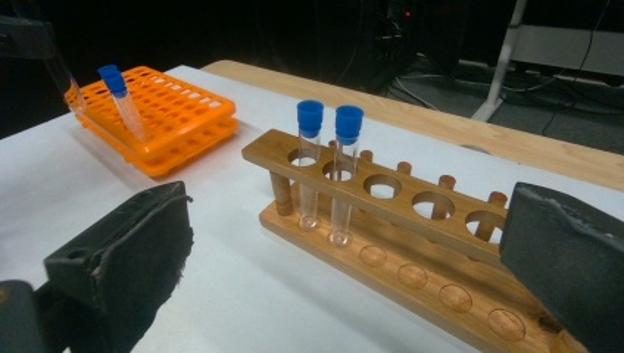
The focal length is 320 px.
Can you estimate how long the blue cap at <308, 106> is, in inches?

Best guess, 0.9 inches.

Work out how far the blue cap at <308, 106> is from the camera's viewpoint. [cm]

Roughly 19.3 centimeters.

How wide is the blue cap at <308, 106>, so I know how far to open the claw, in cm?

Roughly 1.4 centimeters.

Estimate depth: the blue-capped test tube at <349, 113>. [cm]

Depth: 18.3 centimeters.

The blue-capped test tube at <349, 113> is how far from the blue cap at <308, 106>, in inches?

Straight line: 1.0 inches.

